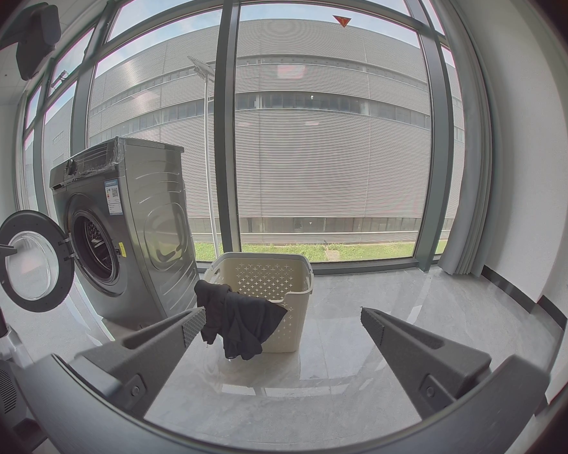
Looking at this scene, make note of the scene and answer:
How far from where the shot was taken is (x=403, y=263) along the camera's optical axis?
117.5 cm

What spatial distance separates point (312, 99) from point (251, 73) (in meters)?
0.399

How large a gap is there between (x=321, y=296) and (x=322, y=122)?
1.041m

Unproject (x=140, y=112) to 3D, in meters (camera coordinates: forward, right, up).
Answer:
(0.783, -0.998, 0.802)

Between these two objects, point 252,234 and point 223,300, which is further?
point 252,234

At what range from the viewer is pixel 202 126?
0.871 meters

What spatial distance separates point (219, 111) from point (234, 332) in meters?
1.007

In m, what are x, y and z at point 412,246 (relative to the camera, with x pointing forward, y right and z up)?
(1.210, 1.086, -0.169)

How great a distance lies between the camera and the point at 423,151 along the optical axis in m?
0.952

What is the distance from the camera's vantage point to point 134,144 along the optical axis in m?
0.392

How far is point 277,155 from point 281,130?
0.151 meters

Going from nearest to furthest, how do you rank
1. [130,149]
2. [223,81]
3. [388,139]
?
[130,149]
[223,81]
[388,139]

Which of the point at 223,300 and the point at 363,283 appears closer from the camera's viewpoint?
the point at 223,300

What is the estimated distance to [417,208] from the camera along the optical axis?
43.21 inches

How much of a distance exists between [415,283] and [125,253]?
5.305 ft

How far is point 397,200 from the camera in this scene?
1072 mm

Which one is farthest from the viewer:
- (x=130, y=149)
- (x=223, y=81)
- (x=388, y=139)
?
(x=388, y=139)

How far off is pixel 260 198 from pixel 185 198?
17.78 inches

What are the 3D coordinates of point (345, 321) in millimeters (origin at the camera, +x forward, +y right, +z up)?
(760, 316, -481)

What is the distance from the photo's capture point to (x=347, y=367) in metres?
0.524

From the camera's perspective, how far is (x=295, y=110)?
33.96 inches

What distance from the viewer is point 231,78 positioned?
0.744m
